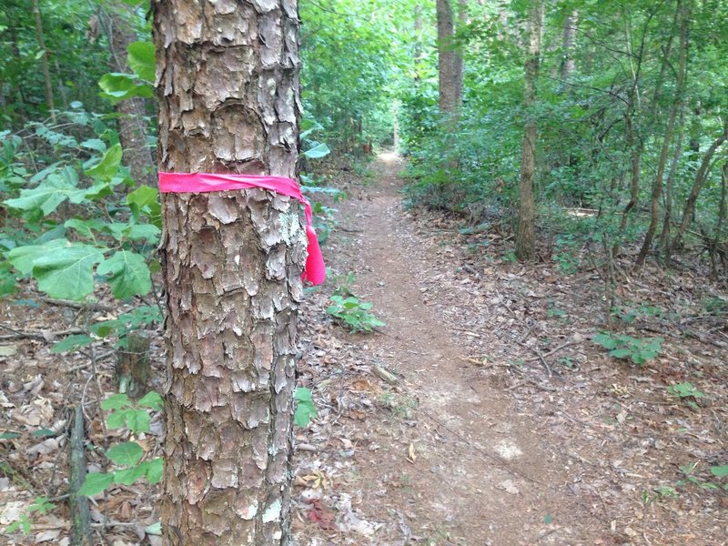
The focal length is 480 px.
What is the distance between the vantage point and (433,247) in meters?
9.14

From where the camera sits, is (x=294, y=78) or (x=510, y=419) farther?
(x=510, y=419)

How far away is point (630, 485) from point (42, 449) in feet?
13.7

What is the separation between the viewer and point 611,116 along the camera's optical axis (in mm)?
6496

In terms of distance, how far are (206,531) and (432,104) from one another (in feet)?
48.0

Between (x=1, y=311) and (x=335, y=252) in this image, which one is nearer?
(x=1, y=311)

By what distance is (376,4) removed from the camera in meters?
12.5

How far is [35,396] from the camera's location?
3.34 meters

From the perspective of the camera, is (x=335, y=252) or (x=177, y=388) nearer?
(x=177, y=388)

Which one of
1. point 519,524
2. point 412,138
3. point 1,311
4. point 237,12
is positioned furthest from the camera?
point 412,138

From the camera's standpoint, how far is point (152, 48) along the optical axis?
1538 mm

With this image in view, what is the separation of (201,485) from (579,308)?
581cm

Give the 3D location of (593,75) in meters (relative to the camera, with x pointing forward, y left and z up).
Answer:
(6.97, -3.33, 2.86)

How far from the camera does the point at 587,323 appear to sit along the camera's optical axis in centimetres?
594

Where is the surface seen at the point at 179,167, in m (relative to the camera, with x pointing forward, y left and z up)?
(1.42, 0.55, 0.31)

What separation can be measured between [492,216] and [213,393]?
8.92 metres

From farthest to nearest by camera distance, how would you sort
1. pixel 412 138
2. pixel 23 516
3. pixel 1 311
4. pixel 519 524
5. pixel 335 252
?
1. pixel 412 138
2. pixel 335 252
3. pixel 1 311
4. pixel 519 524
5. pixel 23 516

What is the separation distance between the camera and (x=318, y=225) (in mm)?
7180

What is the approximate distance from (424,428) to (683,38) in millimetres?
5639

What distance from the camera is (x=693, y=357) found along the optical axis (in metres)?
5.19

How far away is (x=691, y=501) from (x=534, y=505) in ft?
3.80

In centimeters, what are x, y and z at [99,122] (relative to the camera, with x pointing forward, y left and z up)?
(329, 181, 103)

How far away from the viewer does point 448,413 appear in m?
4.48
